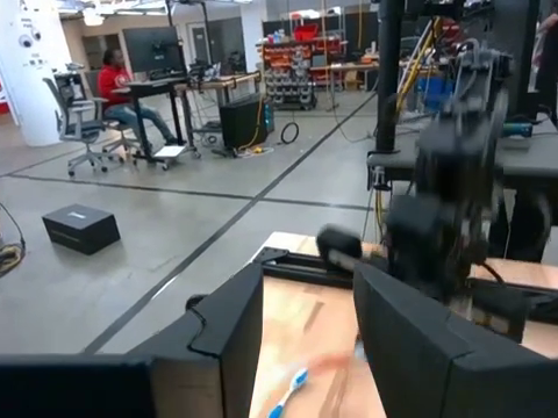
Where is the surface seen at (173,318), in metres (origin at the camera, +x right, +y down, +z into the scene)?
(-0.554, 0.577, 1.961)

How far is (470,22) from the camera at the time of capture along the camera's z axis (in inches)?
41.11

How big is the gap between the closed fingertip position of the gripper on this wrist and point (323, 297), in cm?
60.5

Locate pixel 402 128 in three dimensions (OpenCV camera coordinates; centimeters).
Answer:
(37.6, -24.6, 115.2)

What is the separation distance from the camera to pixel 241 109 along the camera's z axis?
4501 mm

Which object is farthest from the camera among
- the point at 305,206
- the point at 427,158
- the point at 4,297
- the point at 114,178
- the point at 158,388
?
the point at 114,178

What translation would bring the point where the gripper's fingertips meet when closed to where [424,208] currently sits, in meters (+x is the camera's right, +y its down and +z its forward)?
(0.109, -0.020, 0.195)

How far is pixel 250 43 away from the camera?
18.725 feet

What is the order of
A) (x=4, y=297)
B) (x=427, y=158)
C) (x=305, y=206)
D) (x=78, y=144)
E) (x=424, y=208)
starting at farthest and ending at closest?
(x=78, y=144) → (x=305, y=206) → (x=4, y=297) → (x=427, y=158) → (x=424, y=208)

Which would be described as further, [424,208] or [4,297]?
[4,297]

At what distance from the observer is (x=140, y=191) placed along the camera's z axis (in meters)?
3.72

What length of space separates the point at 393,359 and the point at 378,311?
0.035 ft

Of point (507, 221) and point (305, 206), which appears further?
point (305, 206)

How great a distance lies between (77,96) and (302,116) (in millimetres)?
3205

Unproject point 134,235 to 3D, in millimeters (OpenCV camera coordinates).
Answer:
(-1120, 202, 2886)

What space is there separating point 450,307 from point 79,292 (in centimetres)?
239.2

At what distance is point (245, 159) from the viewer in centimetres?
436.8

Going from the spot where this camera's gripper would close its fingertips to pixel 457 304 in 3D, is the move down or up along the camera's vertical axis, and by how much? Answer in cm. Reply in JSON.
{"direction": "down", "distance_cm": 6.0}

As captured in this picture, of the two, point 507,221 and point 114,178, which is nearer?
point 507,221

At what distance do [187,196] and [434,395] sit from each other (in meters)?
3.55

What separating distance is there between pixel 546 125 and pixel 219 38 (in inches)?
210.56

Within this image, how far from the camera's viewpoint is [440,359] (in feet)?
0.20

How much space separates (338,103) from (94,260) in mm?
4929

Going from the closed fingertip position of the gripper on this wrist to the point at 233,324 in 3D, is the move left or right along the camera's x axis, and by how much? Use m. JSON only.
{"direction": "left", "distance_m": 0.017}

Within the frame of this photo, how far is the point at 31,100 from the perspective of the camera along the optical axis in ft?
16.50

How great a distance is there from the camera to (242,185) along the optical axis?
368.3 cm

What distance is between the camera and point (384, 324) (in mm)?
83
